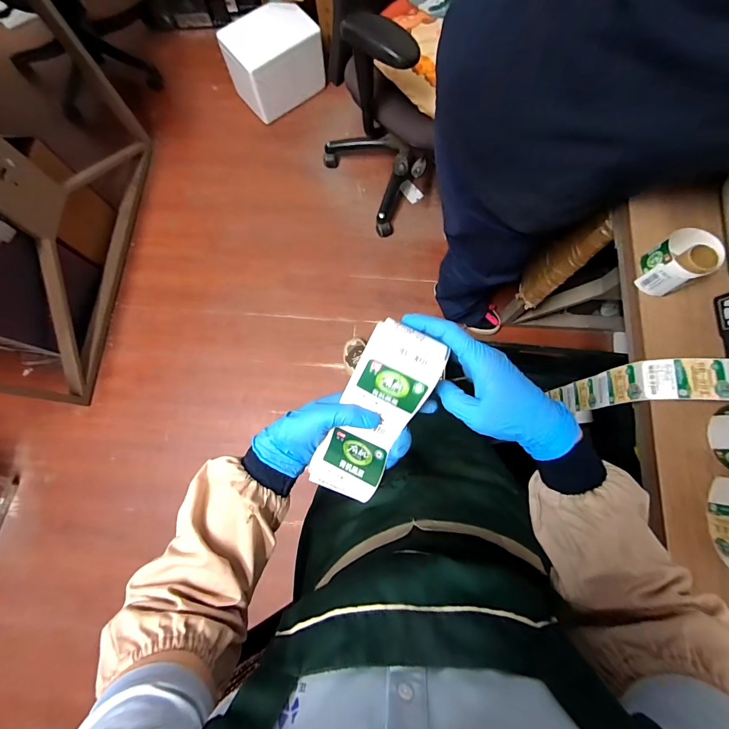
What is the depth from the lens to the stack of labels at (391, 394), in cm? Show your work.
Edge pixels: (418, 332), (338, 493)
Actual span parallel to the image plane ~ 17.3 cm
Apparent span = sqrt((418 - 338)**2 + (493 - 332)**2) = 180 px
Focal length ~ 360 px
Distance = focal length * actual span / apparent span = 360 * 17.3 / 180 = 34.6 cm
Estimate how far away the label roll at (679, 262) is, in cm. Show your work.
Edge pixels: (634, 284), (721, 241)
Actual span parallel to the image plane ~ 15.9 cm
Apparent span = sqrt((721 - 634)**2 + (284 - 241)**2) = 97 px
Distance = focal length * actual span / apparent span = 360 * 15.9 / 97 = 59.0 cm
